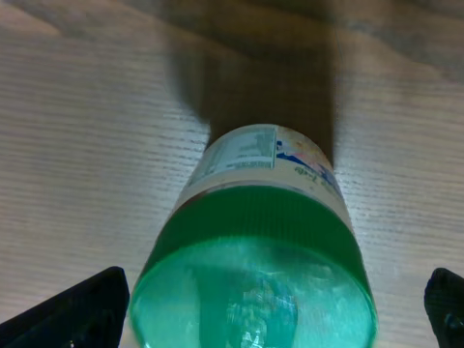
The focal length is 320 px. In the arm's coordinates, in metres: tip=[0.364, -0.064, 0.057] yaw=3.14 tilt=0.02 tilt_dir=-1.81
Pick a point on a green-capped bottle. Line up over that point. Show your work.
Green-capped bottle: pixel (264, 184)
Going straight down, the gripper lands at: (271, 285)
Gap right in the picture ≈ -0.002 m
Gap up in the picture ≈ 0.032 m
Picture right, in the arm's axes = (cos(yaw), sin(yaw)) = (cos(3.14), sin(3.14)) = (-1.000, 0.002)
Picture up, in the arm's axes = (-sin(yaw), cos(yaw)) = (-0.002, -1.000)
Move = gap right * picture right + gap up * picture up = -0.002 * (-1.000, 0.002) + 0.032 * (-0.002, -1.000) = (0.002, -0.032) m
Goal = tip + move = (0.364, -0.064) + (0.002, -0.032) = (0.366, -0.096) m
Distance to move = sqrt(0.002^2 + (-0.032)^2) = 0.032 m
Lined up already (within 0.02 m)? 0.032 >= 0.02, so no
